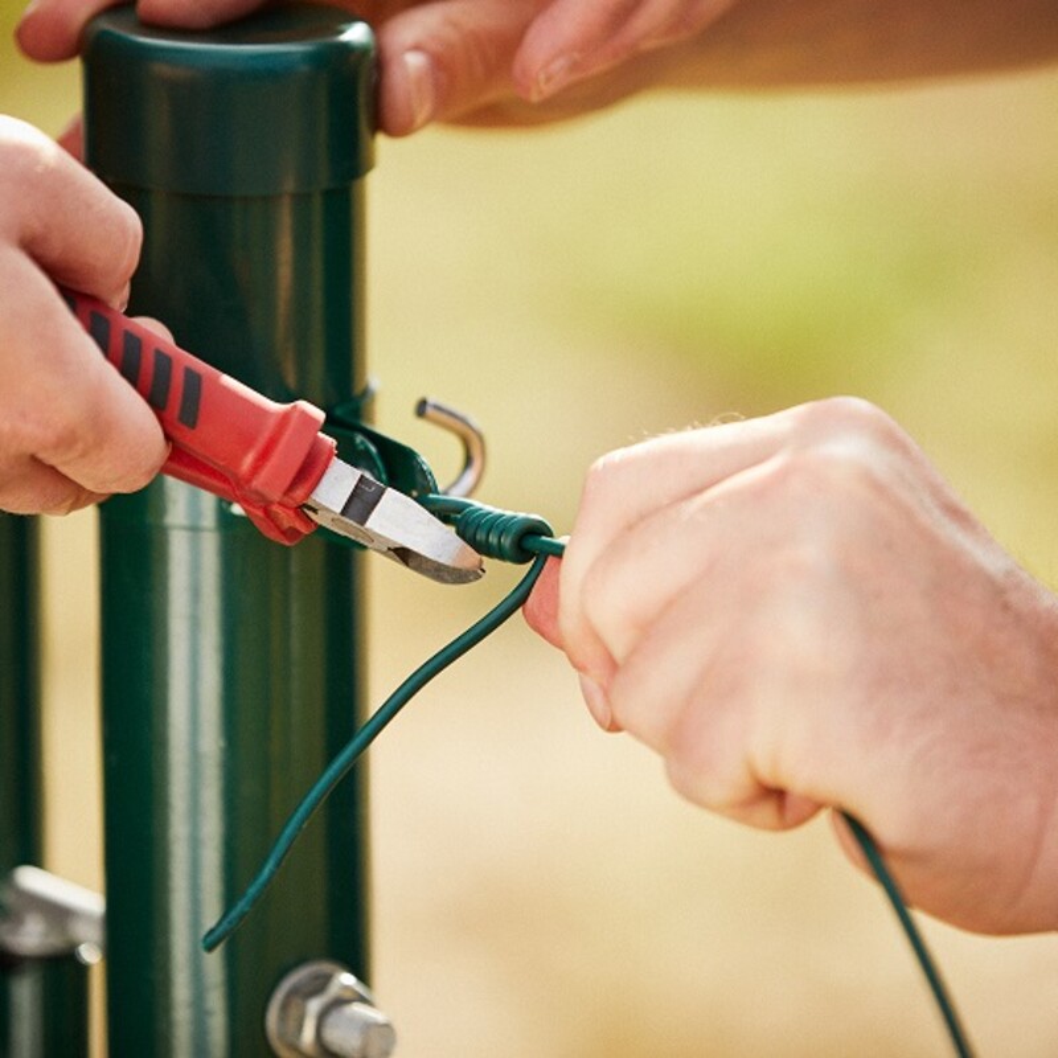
does the metal wire hook exceed 48 cm in distance from the camera
Yes or no?
=> yes
Estimate the real-world distance between pixel (759, 618) and the twisted wire loop seen at (492, 528). Reply in plain English.
=> They're about 7.5 cm apart.
depth from camera for the red handled side cutter
Reply in plain English.
=> Maybe 65.8 cm.
Could you estimate how far pixel (257, 434) is from the camera? Reply in plain English.
=> It's roughly 65.7 cm from the lens.
What's the z-distance of the green coated wire seen at (361, 745) from the camera? Reply in plain English.
=> The depth is 66.1 cm.
